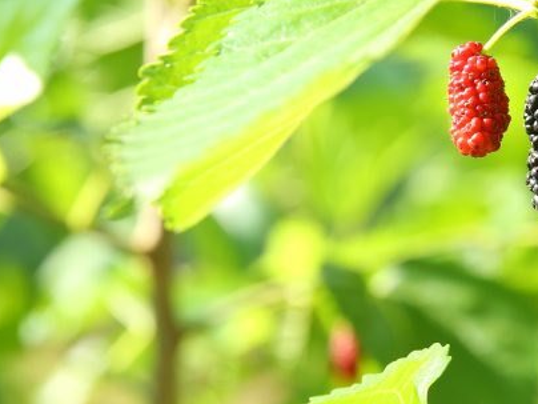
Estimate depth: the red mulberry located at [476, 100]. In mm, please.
It's roughly 233 millimetres from the lens.
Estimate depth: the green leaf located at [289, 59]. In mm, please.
It's roughly 186 millimetres from the lens.
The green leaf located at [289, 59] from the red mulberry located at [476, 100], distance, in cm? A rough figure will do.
My estimate is 6 centimetres.
